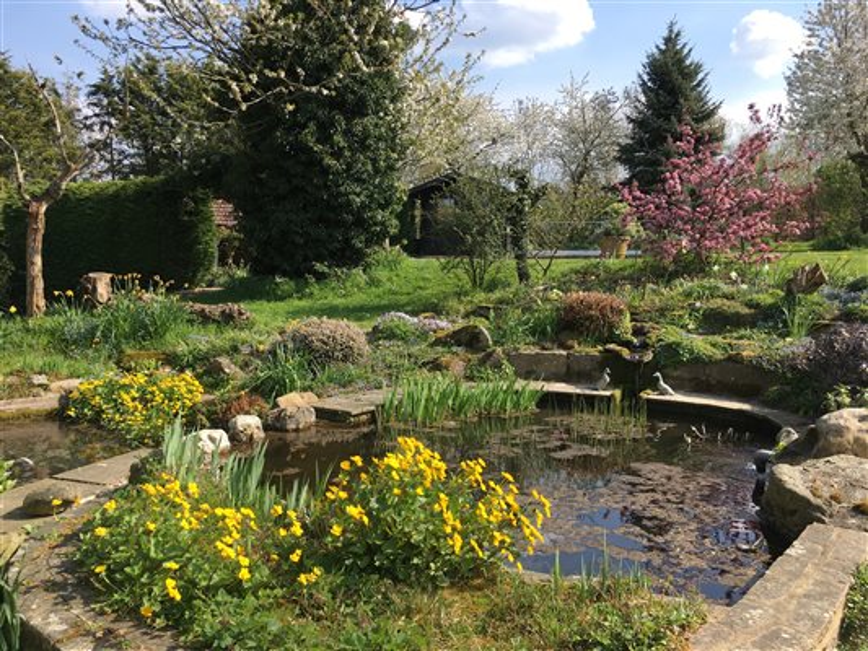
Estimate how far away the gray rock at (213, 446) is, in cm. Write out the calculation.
Edges: (197, 444), (231, 444)
True span ≈ 24.7 cm
Span in the image = 231 - 197 = 34 px
Focal length ≈ 750 px
Distance from the camera = focal length × true span / span in the image = 750 × 24.7 / 34 = 544.9 cm
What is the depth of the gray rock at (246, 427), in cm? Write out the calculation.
Edges: (227, 430), (264, 430)
True span ≈ 31.8 cm
Span in the image = 264 - 227 = 37 px
Distance from the camera = focal length × true span / span in the image = 750 × 31.8 / 37 = 644.6 cm
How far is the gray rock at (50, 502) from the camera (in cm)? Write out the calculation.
Edges: (21, 511), (77, 490)
True span ≈ 31.8 cm
Span in the image = √((77 - 21)² + (511 - 490)²) = 60 px
Distance from the camera = focal length × true span / span in the image = 750 × 31.8 / 60 = 397.5 cm
